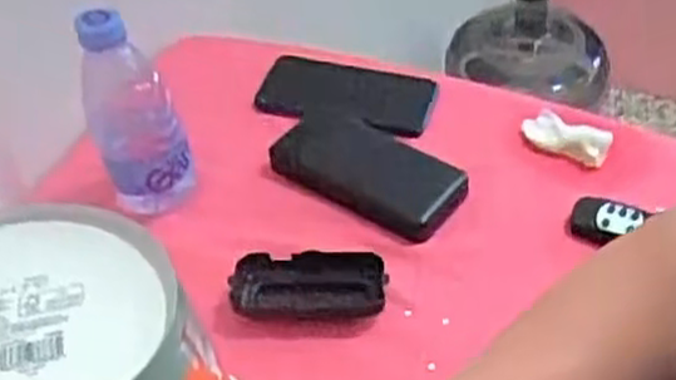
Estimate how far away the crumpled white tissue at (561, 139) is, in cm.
81.1
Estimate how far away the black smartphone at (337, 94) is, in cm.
83.9
